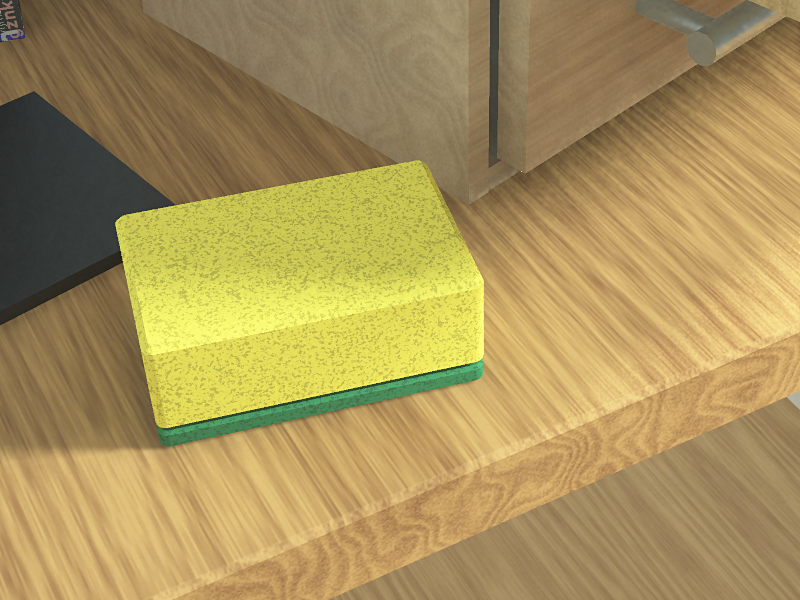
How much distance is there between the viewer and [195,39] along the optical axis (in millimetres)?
539

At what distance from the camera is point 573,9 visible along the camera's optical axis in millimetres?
432

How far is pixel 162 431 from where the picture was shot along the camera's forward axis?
384mm

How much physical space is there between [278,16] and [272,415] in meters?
0.162

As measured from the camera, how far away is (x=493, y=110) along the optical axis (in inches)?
17.91

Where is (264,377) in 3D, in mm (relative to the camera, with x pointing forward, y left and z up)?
(380, 35, -20)

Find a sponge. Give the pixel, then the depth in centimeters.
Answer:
[301, 300], 37.5 centimeters

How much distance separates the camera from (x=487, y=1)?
0.420 metres

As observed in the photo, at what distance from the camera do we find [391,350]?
38.6 cm

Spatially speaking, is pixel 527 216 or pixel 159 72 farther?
pixel 159 72

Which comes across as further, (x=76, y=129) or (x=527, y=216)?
(x=76, y=129)

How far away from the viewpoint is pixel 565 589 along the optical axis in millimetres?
1349

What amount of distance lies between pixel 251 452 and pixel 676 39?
8.07 inches

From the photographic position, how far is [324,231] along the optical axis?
396 mm

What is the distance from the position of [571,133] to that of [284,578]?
0.577ft

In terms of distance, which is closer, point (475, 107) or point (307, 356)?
point (307, 356)

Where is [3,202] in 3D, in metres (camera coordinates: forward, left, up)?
(0.463, 0.125, 0.031)

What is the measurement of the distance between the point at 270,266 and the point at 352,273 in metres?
0.022
